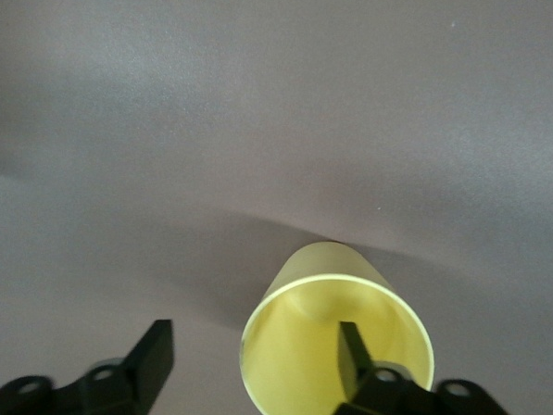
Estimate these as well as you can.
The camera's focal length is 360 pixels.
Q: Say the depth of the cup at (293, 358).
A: 18.5 centimetres.
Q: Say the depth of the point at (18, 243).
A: 23.5 centimetres.
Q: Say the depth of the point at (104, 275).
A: 23.3 centimetres.
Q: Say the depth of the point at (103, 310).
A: 23.8 centimetres.
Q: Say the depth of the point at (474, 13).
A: 18.3 centimetres.
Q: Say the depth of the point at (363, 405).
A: 9.0 centimetres.
